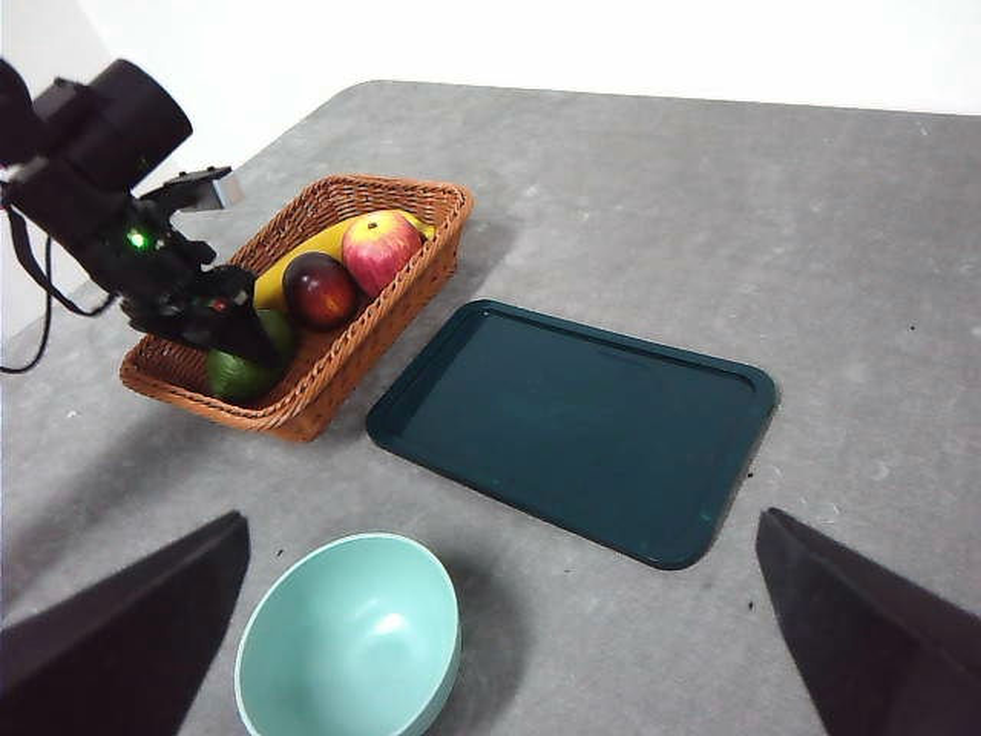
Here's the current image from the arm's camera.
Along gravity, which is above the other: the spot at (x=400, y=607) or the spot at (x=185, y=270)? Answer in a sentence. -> Of the spot at (x=400, y=607) and the spot at (x=185, y=270), the spot at (x=185, y=270) is higher.
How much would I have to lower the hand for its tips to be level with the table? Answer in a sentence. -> The fingertips are 28.0 centimetres off the table.
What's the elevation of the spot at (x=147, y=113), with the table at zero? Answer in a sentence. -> Relative to the table, the height of the spot at (x=147, y=113) is 24.2 centimetres.
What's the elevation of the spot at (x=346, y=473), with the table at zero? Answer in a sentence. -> The spot at (x=346, y=473) is 0.0 centimetres above the table.
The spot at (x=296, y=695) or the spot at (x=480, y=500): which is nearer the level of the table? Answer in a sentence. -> Of the spot at (x=296, y=695) and the spot at (x=480, y=500), the spot at (x=480, y=500) is lower.
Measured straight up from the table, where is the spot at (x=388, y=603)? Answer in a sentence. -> The spot at (x=388, y=603) is 1.9 centimetres above the table.
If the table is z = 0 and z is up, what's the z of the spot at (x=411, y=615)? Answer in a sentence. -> Measured up from the table, the spot at (x=411, y=615) is at 1.7 centimetres.
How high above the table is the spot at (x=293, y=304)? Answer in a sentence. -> Relative to the table, the height of the spot at (x=293, y=304) is 5.2 centimetres.
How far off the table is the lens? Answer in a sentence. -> The lens's height over the table is 38.7 centimetres.
